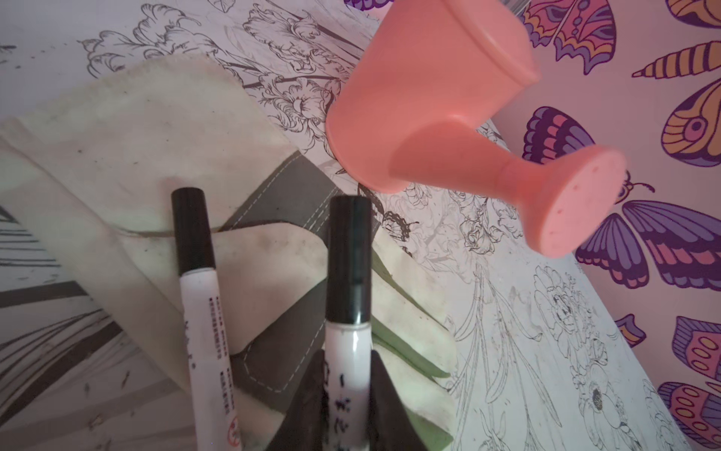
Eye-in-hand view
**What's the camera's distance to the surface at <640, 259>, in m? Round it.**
~0.37 m.

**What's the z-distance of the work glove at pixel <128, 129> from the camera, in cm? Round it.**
~13 cm.

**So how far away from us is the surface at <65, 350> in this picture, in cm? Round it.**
~9 cm.

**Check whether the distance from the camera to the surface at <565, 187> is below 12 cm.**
Yes.

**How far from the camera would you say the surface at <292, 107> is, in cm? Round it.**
~20 cm.

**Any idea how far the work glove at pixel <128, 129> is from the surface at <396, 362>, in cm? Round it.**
~18 cm.

